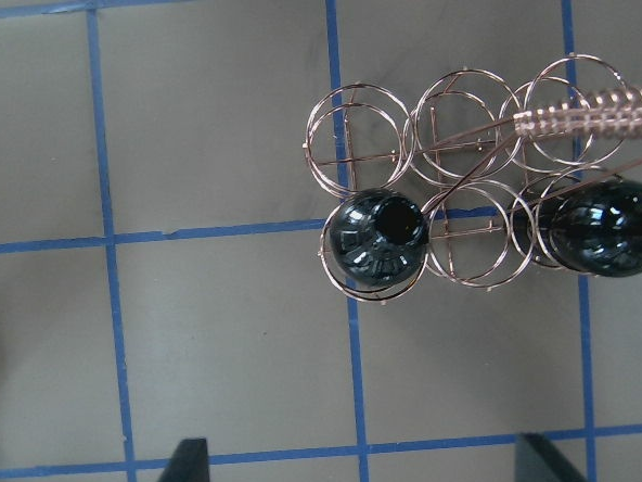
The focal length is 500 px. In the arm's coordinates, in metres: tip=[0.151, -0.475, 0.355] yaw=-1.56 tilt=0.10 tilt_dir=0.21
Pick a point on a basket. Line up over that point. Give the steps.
Basket: pixel (351, 129)
Where the gripper would land: (341, 317)
Offset right in the picture ≈ 0.013 m
Offset up in the picture ≈ 0.191 m
Picture right, in the arm's axes = (cos(yaw), sin(yaw)) = (cos(-1.56), sin(-1.56)) = (0.011, -1.000)
Picture up, in the arm's axes = (-sin(yaw), cos(yaw)) = (1.000, 0.011)
Move = offset right · picture right + offset up · picture up = 0.013 · (0.011, -1.000) + 0.191 · (1.000, 0.011) = (0.191, -0.011) m
New position = tip + move = (0.151, -0.475) + (0.191, -0.011) = (0.342, -0.486) m
Length of the move = √(0.191² + (-0.011)²) = 0.191 m
Lined up before the move (within 0.02 m)? 0.191 ≥ 0.02, so no
